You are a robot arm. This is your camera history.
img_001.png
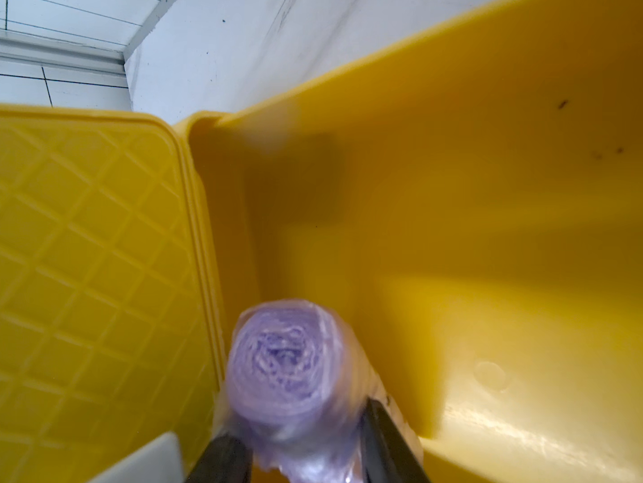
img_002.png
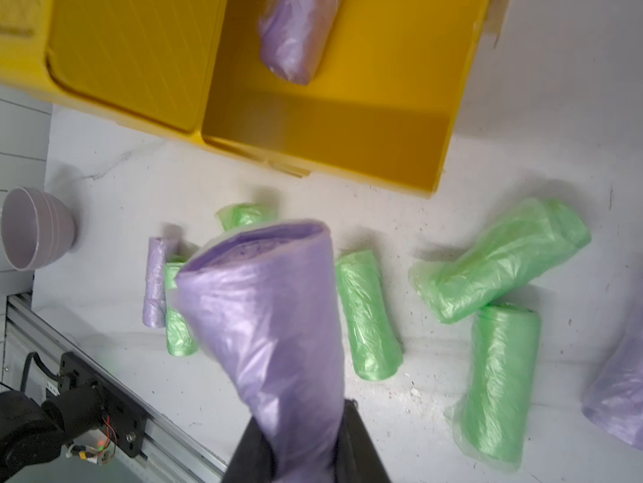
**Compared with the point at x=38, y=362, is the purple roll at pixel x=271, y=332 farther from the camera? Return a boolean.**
False

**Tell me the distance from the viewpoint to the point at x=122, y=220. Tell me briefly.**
Depth: 413 mm.

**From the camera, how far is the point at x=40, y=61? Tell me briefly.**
I'd estimate 104 mm.

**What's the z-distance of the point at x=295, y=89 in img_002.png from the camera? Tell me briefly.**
221 mm or so.

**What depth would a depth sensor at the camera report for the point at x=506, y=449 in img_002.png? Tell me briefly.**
It's roughly 218 mm from the lens.

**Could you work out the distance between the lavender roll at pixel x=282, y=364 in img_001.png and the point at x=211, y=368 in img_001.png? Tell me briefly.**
That's roughly 27 mm.

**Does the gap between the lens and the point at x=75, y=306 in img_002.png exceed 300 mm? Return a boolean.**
True

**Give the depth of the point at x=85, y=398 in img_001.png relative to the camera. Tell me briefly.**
Close to 71 mm.

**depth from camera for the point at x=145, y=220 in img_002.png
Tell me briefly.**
Estimated at 397 mm.

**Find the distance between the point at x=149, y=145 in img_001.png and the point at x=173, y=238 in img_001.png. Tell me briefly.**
Looks like 25 mm.

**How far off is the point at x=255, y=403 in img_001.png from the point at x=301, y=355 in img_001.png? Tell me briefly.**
Straight line: 17 mm.

